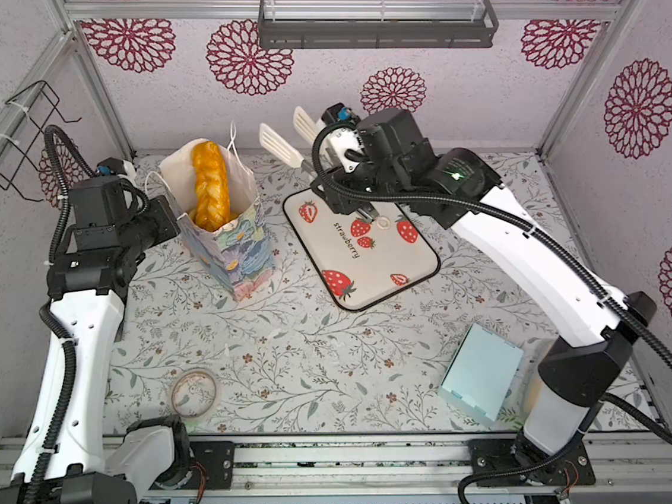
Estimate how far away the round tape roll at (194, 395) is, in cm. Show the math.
True size ≈ 8.7 cm
Opposite edges: (171, 395), (216, 395)
Size in pixels = 216 - 171 = 45 px
Focal length ≈ 440 px
Distance = focal length * true size / size in pixels = 440 * 8.7 / 45 = 85.1 cm
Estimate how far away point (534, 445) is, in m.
0.650
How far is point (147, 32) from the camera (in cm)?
100.5
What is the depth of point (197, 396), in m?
0.836
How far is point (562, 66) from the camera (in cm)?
108.6
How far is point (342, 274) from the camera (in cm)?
99.4
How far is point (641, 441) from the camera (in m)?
0.793
